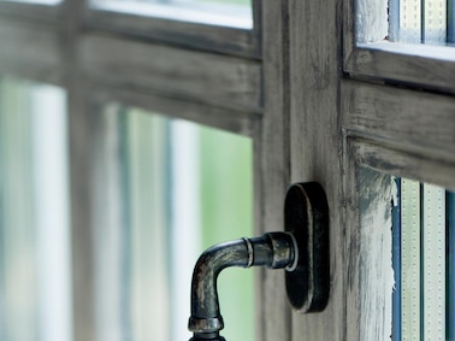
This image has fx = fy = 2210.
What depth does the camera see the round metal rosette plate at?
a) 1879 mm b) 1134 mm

b)

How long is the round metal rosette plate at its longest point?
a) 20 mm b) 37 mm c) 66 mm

c)

